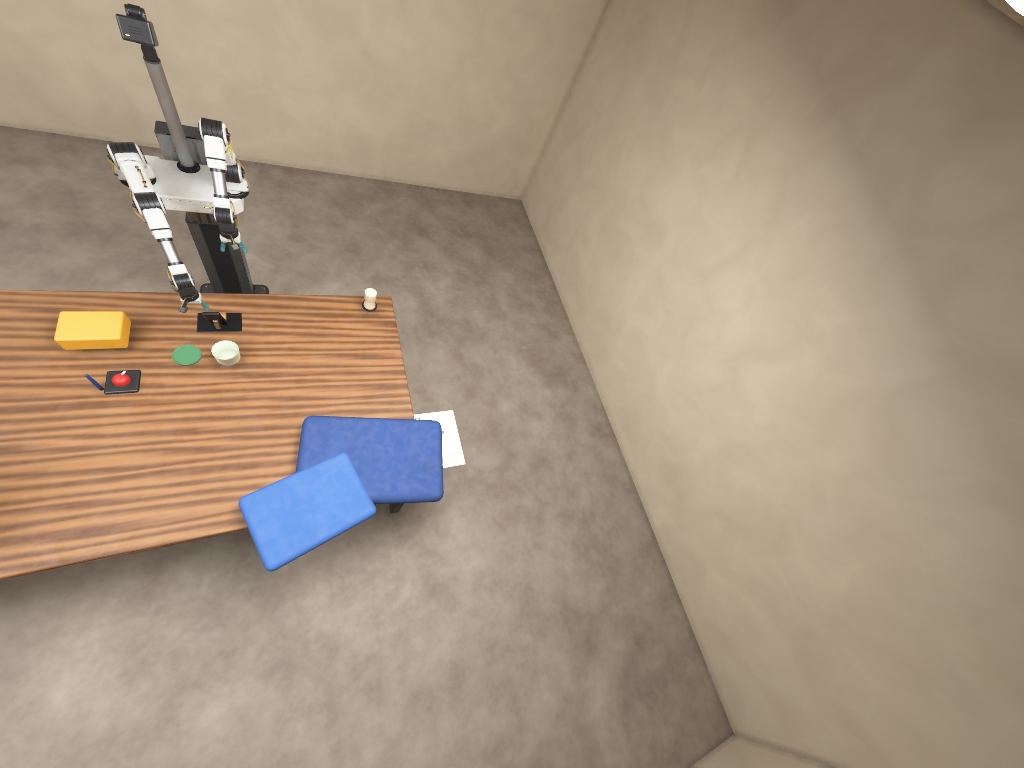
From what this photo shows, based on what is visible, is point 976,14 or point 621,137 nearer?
point 976,14

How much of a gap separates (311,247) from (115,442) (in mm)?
2297

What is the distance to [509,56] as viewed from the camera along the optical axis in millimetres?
3471

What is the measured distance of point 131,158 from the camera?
162.5cm

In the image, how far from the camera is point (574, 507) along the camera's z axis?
3.198 meters

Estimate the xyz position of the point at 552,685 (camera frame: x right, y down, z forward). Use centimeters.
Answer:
(26.4, 196.8, 254.4)

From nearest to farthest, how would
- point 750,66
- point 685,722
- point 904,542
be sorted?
point 904,542 < point 750,66 < point 685,722

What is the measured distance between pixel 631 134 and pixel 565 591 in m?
3.648

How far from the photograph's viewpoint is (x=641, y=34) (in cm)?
304.4

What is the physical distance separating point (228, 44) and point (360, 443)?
3.269 meters

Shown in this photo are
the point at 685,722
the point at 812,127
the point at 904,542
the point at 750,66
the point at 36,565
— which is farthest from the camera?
the point at 685,722

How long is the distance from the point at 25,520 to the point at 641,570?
3485 mm

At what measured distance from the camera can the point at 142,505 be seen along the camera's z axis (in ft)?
5.320

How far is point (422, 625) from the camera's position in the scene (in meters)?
2.440

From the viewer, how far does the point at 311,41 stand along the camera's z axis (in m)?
3.013

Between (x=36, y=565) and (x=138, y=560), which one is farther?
(x=138, y=560)

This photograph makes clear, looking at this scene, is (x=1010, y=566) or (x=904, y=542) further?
(x=904, y=542)

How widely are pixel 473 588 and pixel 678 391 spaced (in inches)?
81.53

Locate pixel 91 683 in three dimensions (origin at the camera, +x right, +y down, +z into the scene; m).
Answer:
(-2.001, 1.425, 1.854)

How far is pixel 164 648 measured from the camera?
1.994m

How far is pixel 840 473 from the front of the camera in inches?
82.68

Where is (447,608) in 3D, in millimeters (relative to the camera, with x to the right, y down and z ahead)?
(-419, 1459, 2532)

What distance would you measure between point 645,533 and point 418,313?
2770mm
